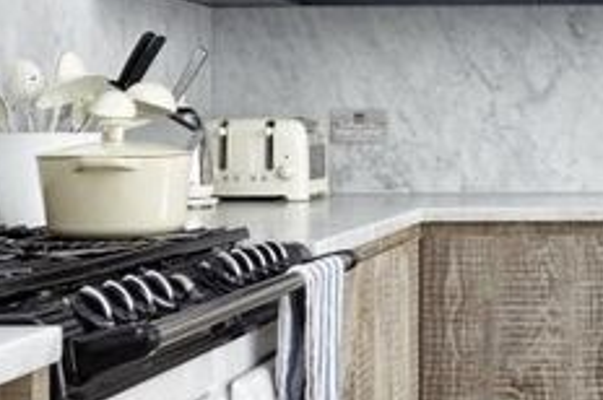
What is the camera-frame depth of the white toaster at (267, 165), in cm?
382.3
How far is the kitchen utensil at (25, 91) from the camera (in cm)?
296.3
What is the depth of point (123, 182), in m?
2.482
